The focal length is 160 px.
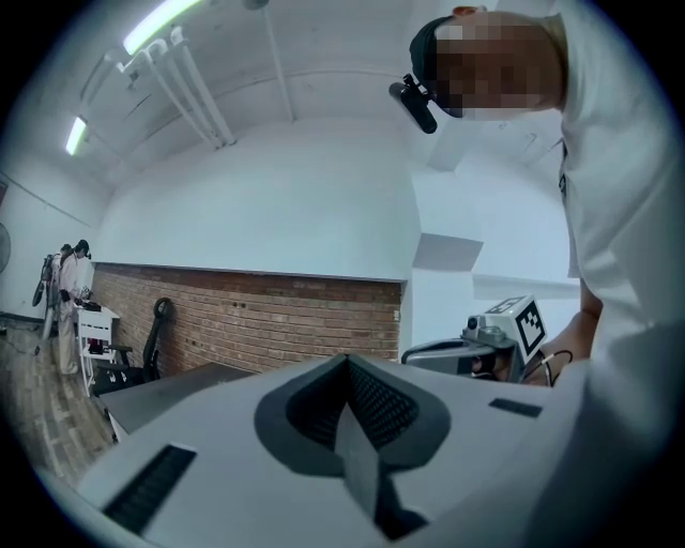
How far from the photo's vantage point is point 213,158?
1.214m

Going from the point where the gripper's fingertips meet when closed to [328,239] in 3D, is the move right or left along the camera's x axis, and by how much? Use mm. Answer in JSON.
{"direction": "left", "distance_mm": 101}

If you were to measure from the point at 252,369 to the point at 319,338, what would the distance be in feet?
1.721

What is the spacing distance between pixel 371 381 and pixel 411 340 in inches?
32.22

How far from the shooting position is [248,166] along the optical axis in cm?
113.8

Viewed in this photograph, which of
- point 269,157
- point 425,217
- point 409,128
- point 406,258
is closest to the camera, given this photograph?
point 425,217

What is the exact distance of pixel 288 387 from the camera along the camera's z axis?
0.205ft

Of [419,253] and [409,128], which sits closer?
[419,253]

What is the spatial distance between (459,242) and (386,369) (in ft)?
2.956

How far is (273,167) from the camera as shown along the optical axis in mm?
1117

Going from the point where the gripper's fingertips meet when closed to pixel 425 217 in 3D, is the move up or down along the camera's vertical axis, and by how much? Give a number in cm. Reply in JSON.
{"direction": "up", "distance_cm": 33.8}

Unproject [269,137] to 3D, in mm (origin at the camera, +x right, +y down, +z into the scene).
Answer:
(-737, -1354, 1235)

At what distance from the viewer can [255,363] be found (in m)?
0.916

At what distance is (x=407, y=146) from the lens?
108.4 centimetres

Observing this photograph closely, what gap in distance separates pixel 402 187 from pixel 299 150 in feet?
3.056

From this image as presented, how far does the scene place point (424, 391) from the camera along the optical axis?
5.4 cm

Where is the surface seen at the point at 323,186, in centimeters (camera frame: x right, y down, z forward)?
(-13.9, -61.2, 104.7)

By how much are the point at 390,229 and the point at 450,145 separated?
0.624 m

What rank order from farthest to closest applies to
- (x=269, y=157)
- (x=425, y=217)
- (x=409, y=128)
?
(x=269, y=157) > (x=409, y=128) > (x=425, y=217)

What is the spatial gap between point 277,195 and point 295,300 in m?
0.750

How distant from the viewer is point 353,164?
1.098 metres

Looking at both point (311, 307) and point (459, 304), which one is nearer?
point (459, 304)

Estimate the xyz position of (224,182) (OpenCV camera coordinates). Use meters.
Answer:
(-1.040, -0.798, 1.109)

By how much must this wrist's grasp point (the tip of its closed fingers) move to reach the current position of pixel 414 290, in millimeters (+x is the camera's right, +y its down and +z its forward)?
(369, 35, 703)

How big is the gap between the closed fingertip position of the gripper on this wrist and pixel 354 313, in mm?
898

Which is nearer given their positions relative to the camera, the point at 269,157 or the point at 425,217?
the point at 425,217

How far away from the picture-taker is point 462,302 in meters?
0.790
